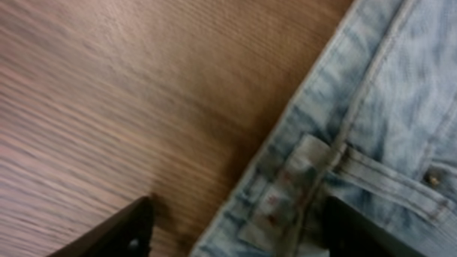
Prompt: how much left or right till im lined up with the denim shorts at column 372, row 143
Roughly is fine. Reply in plain English.
Response: The TCP must translate sideways to align with the denim shorts at column 372, row 143, by 0.06 m right.

Prompt: How far do you have to raise or lower the gripper, in its own frame, to point straight at the denim shorts at column 372, row 143? Roughly is fine. Reply in plain English.
Response: In the gripper frame, the vertical correction needed to align with the denim shorts at column 372, row 143 is 0.02 m up.

